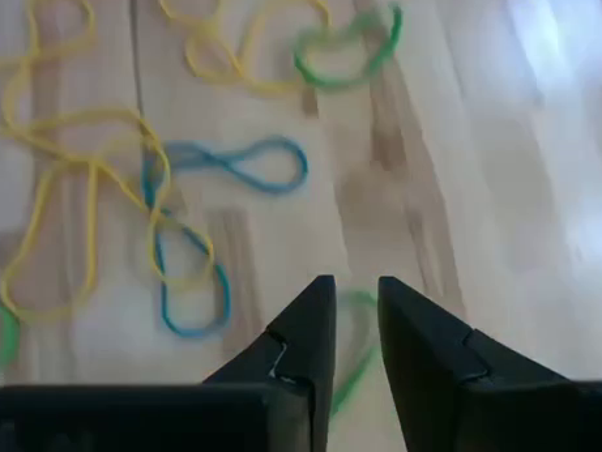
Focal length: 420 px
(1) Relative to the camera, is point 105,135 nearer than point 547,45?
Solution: yes
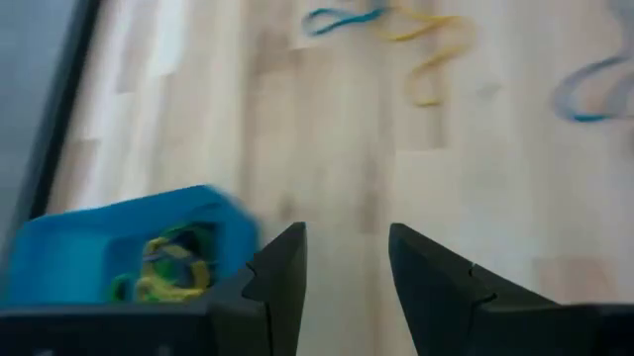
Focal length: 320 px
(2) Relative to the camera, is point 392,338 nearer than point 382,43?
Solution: yes
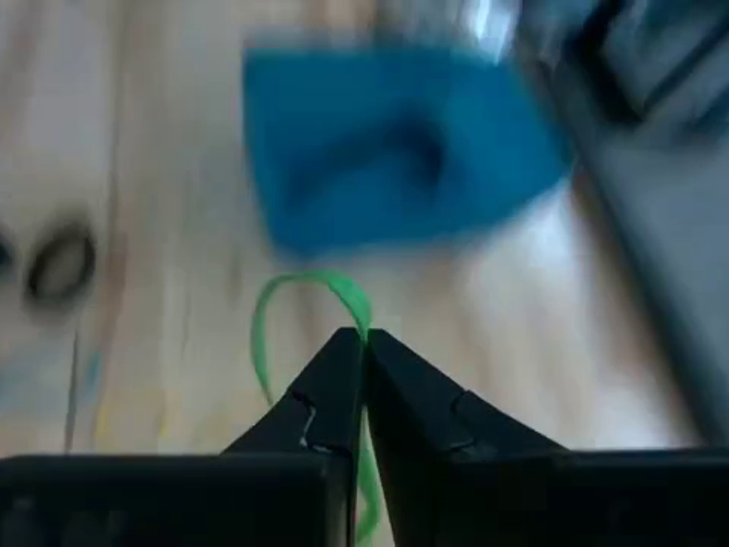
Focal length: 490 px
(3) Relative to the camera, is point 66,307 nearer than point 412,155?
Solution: yes
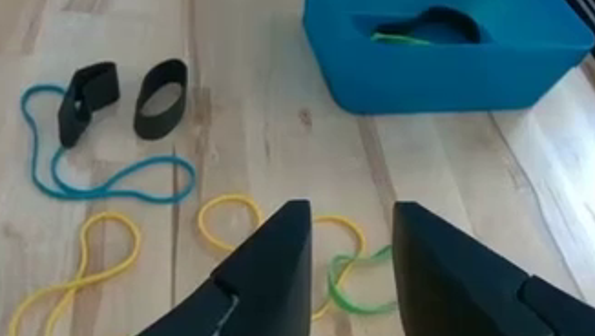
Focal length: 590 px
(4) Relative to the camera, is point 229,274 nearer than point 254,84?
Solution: yes
